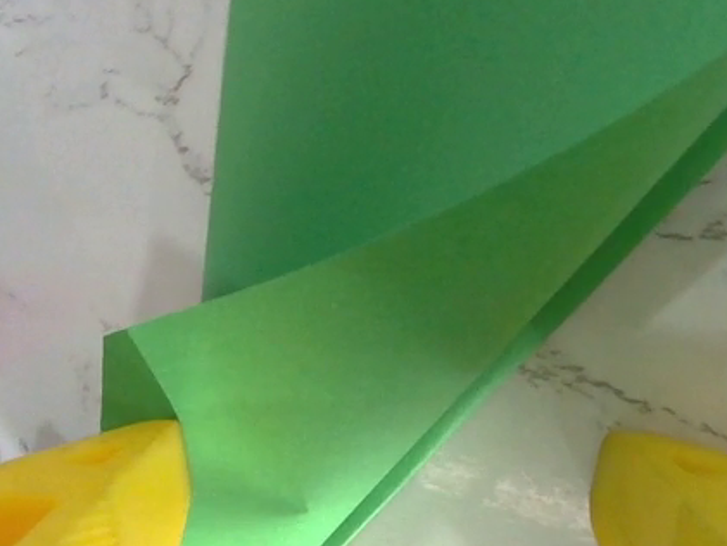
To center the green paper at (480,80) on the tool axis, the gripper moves 1 cm to the right and 5 cm up.
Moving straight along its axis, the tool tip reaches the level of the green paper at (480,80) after 2 cm.
